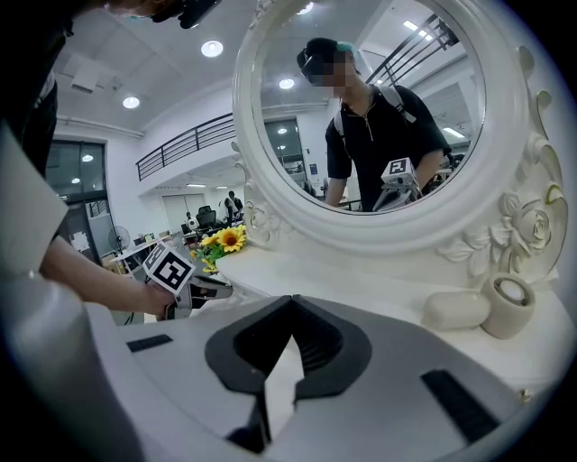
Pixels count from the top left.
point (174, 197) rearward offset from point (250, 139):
414.7 cm
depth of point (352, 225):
19.0 cm
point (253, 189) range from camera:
32.7 cm
